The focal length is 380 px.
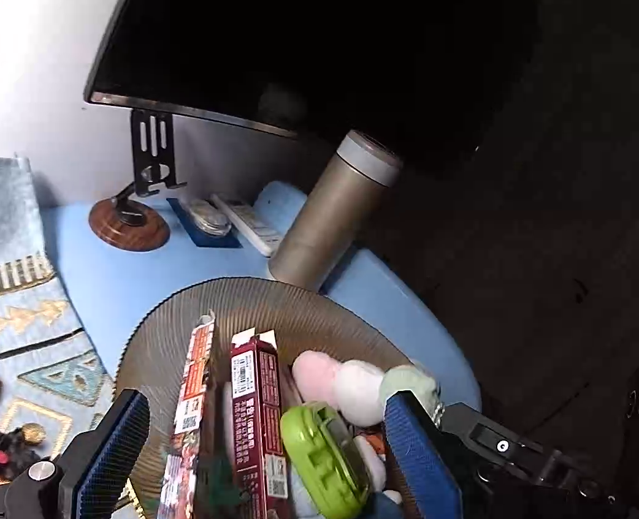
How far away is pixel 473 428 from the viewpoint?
0.553 feet

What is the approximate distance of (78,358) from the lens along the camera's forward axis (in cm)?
22.6

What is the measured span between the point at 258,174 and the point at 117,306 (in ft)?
1.082

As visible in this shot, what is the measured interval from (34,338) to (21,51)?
9.62 inches

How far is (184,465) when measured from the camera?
143 millimetres

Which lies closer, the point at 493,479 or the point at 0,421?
the point at 493,479

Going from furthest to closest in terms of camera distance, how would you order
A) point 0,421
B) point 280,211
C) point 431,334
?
point 280,211, point 431,334, point 0,421

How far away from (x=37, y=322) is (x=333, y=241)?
307 millimetres

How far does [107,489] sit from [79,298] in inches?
9.96

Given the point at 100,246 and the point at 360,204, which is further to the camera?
the point at 360,204

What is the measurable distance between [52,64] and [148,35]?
5.03 inches

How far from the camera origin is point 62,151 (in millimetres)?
302

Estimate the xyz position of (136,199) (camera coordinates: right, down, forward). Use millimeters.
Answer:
(-222, -79, 423)

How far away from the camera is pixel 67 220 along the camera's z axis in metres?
0.329

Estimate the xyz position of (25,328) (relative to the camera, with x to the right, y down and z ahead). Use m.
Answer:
(-0.217, 0.047, 0.214)

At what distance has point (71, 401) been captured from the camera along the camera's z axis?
7.81 inches

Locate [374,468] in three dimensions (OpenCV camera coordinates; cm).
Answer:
(4.0, 13.4, 21.7)

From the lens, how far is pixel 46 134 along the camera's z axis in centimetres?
27.6

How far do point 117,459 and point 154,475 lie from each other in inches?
3.43

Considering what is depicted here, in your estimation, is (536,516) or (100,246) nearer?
(536,516)

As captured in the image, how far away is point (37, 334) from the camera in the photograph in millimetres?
218

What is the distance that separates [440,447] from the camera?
0.278 ft

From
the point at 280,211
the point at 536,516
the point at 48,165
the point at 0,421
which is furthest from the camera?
the point at 280,211
